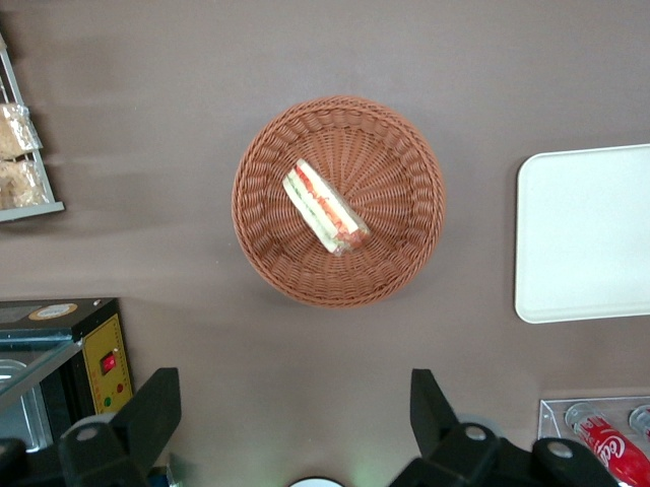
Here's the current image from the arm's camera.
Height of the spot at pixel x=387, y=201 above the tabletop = 15 millimeters.
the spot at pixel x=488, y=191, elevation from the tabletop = 0 millimeters.
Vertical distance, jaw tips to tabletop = 448 millimeters.
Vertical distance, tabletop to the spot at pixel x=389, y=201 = 15 millimeters.
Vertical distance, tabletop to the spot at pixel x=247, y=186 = 46 millimeters.
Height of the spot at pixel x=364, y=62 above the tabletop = 0 millimeters.
